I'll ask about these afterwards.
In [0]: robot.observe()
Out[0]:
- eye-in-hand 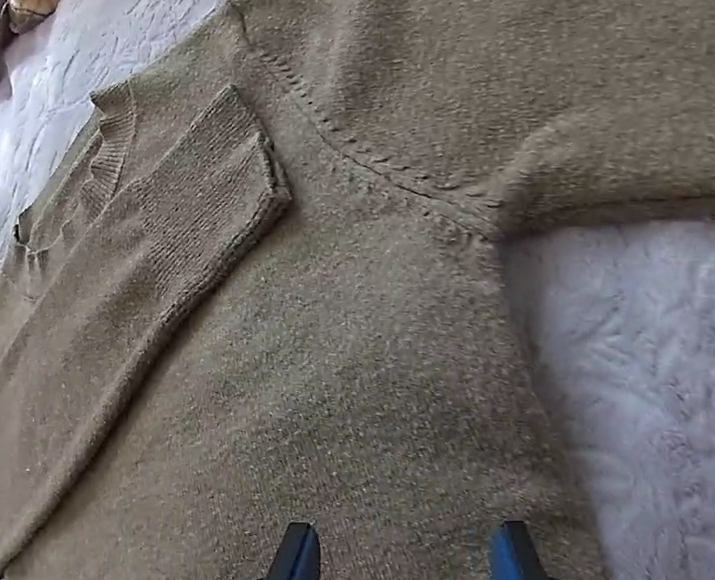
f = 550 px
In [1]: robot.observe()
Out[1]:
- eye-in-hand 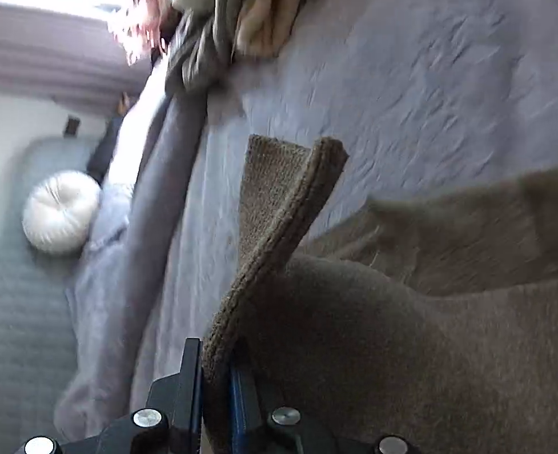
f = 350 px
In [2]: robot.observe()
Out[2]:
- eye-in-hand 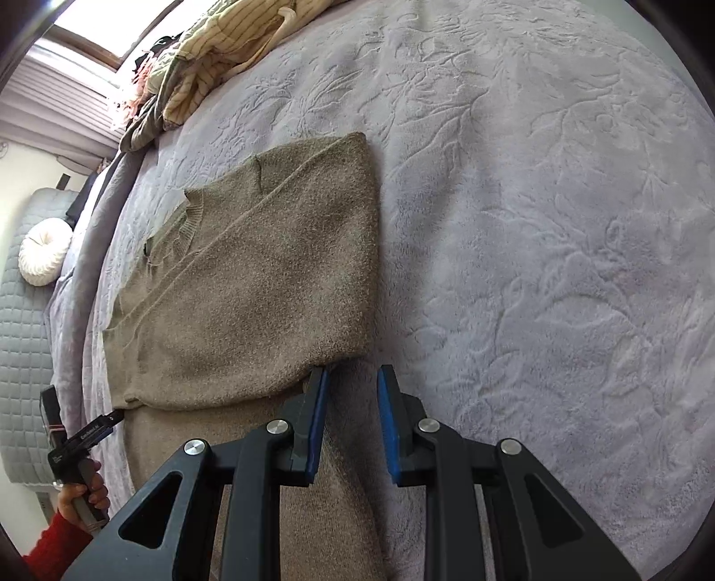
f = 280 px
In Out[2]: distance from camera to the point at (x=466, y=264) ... 4.9 in
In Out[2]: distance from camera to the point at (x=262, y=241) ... 7.1 in
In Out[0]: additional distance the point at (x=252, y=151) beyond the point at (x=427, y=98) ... 1.5 in
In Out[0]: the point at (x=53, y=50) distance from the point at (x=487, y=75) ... 15.1 in
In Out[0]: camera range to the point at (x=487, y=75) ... 6.2 in
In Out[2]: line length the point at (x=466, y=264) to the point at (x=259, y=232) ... 5.5 in
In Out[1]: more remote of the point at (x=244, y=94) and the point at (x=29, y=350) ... The point at (x=29, y=350)
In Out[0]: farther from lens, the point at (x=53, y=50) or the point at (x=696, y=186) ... The point at (x=53, y=50)
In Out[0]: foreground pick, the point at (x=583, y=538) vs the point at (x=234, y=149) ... The point at (x=583, y=538)
